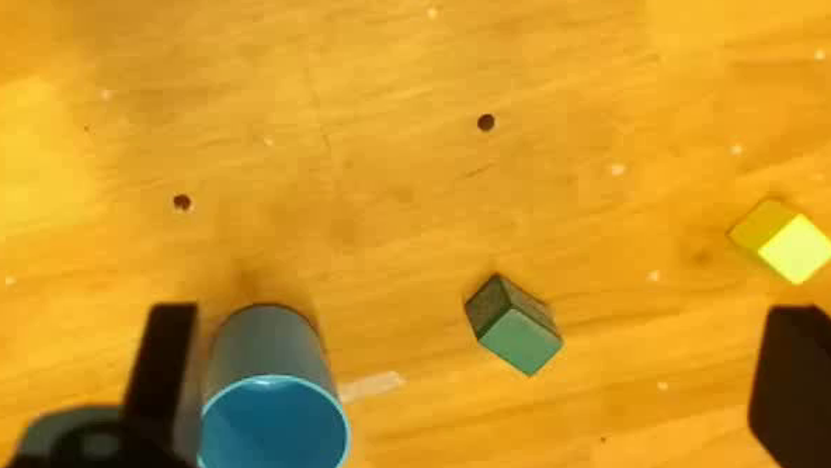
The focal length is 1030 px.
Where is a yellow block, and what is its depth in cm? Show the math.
Location: (782, 239)
Opposite edges: (748, 214), (821, 267)
Apparent span = √((821 - 748)² + (267 - 214)²) = 90 px
Real span ≈ 4.6 cm
Distance from the camera = focal length × real span / apparent span = 1030 × 4.6 / 90 = 52.6 cm
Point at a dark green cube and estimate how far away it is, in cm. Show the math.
Location: (515, 326)
Opposite edges: (471, 295), (555, 354)
Apparent span = √((555 - 471)² + (354 - 295)²) = 103 px
Real span ≈ 5.5 cm
Distance from the camera = focal length × real span / apparent span = 1030 × 5.5 / 103 = 55.0 cm
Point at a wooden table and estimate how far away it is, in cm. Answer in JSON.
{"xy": [383, 173], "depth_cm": 53.5}
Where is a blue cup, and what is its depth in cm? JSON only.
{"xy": [266, 343], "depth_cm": 53.2}
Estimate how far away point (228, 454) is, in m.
0.570
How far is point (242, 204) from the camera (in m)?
0.540
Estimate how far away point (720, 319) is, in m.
0.587
